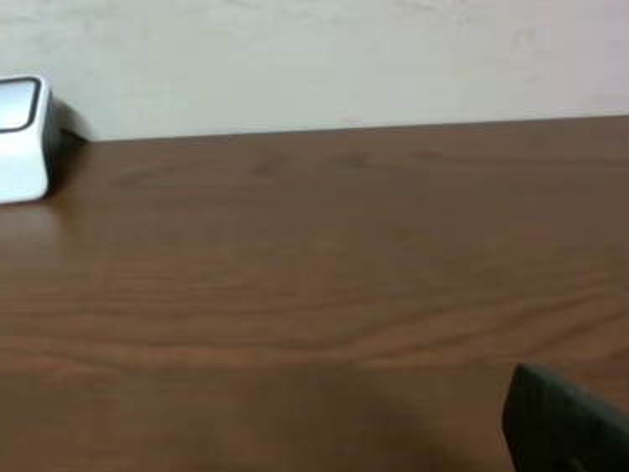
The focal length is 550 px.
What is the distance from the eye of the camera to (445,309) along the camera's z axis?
36.7 centimetres

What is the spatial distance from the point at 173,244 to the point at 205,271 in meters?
0.047

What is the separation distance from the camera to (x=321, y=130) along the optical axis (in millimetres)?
609

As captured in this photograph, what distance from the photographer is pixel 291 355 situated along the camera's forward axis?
330mm

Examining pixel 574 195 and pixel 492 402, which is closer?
pixel 492 402

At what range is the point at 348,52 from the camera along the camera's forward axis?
22.40 inches

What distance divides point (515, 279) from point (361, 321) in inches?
4.49

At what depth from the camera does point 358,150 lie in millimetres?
566

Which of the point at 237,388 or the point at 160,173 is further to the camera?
the point at 160,173

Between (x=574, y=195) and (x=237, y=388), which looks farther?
(x=574, y=195)

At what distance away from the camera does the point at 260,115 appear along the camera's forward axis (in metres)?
0.596

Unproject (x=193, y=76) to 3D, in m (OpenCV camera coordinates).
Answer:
(-0.129, -0.170, 0.563)

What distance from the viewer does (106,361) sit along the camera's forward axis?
0.318 m

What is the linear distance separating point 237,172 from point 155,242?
0.443 feet

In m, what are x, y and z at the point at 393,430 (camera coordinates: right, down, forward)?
(0.038, 0.098, 0.288)

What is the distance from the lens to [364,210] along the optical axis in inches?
18.44

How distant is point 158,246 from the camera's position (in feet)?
1.385

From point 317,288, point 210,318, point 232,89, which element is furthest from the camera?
point 232,89

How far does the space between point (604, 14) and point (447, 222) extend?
0.986 ft

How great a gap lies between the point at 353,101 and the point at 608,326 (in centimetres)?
33.9

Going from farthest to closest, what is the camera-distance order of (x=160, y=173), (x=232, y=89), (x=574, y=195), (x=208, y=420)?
(x=232, y=89)
(x=160, y=173)
(x=574, y=195)
(x=208, y=420)

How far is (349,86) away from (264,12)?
11.9 centimetres

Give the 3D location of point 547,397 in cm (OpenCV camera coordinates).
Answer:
(3.5, 2.4, 9.0)
